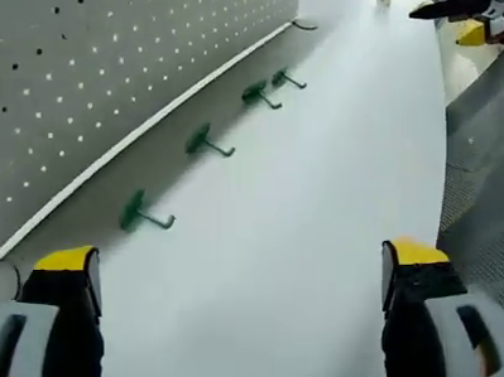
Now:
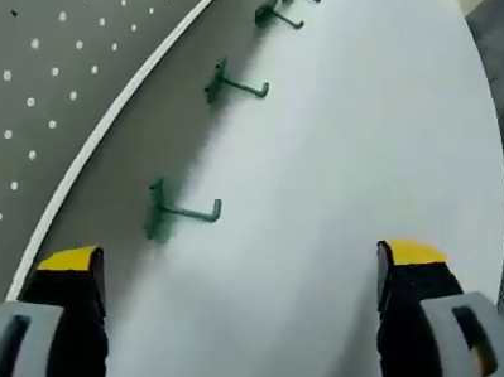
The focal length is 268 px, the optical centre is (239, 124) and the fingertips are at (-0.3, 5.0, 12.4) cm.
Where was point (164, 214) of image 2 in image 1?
[135, 215]
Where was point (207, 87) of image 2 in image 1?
[188, 141]
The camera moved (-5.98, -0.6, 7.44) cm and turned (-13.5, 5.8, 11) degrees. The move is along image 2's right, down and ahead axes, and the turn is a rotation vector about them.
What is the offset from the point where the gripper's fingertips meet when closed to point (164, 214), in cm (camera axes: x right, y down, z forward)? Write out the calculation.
In image 1: (135, 215)
Lens distortion: too large to triangulate
Depth: about 16.6 cm
Right of the camera: about -4.9 cm
Down from the camera: about 6.0 cm
Offset = (right, down, depth) - fingertips = (-4.9, 6.0, 16.6) - (-0.3, 5.0, 12.4) = (-4.6, 1.0, 4.2) cm
Between the fingers? no
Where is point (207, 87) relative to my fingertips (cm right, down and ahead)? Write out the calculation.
In image 1: (188, 141)
Lens distortion: small
Without the rotation = (188, 141) rotated by (13.5, -5.8, -11) degrees = (157, 90)
Parallax in x = 157 - 207 = -50 px
Pixels from centre = 157 - 239 = -82 px
Depth = (focal length * move right - pixels from centre * move ahead) / parallax = (268 * (-5.98) - (-82) * 7.44) / (-50) = (-1602.64 - (-610.08)) / (-50) = -992.56 / (-50) = 19.9 cm
Right of the camera = (x - centre x) * depth / focal length = (207 - 239) * 19.9 / 268 = -2.4 cm
Down from the camera = (y - centre y) * depth / focal length = (87 - 124) * 19.9 / 268 = -2.7 cm
Offset = (right, down, depth) - fingertips = (-2.4, -2.7, 19.9) - (-0.3, 5.0, 12.4) = (-2.1, -7.7, 7.5) cm
Between the fingers? no
